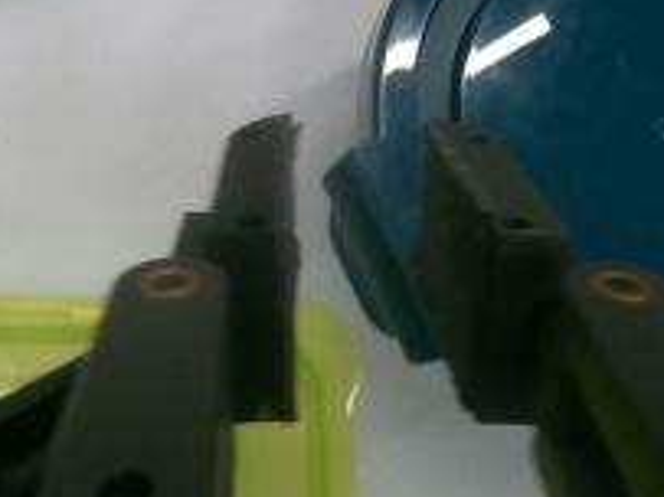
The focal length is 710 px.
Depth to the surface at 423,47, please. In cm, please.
Approximately 16.7 centimeters.

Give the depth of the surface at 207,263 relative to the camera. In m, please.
Approximately 0.083 meters.

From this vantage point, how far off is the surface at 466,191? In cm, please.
Approximately 9.3 centimeters.

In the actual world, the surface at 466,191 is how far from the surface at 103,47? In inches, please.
Approximately 6.3 inches.

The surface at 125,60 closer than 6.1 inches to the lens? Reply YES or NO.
NO.

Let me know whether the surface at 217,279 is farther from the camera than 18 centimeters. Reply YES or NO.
NO.

